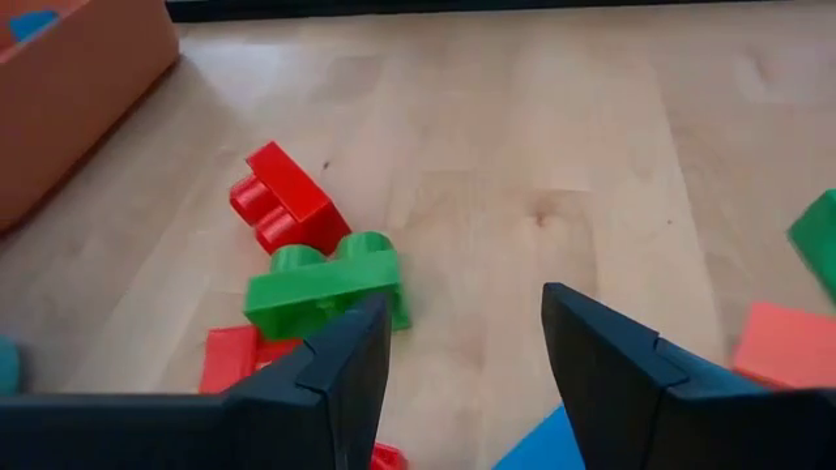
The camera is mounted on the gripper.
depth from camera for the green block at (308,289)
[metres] 0.169 m
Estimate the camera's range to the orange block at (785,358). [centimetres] 14.1 cm
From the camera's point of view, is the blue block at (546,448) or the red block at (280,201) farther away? the red block
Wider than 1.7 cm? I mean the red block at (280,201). yes
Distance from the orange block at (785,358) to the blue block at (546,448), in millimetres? 87 mm
